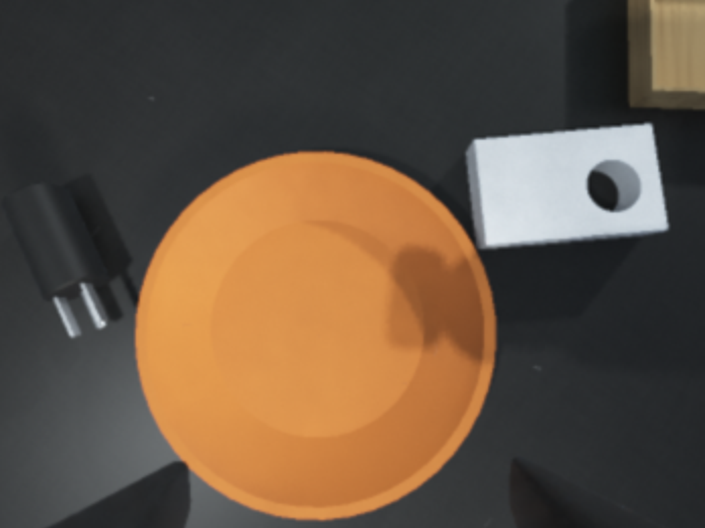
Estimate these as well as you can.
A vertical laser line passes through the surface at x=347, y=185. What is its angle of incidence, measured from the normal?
31°.
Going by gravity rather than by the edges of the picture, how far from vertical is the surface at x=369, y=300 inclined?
90°.
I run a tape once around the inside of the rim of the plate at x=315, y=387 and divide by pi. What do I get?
0.143 meters.
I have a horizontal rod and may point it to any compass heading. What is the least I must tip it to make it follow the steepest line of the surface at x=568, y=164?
0°.
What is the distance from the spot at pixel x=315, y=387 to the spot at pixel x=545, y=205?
0.127 meters.
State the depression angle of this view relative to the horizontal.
87°.
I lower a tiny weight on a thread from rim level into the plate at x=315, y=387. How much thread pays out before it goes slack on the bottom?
0.014 meters.
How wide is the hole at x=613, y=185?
0.023 meters.
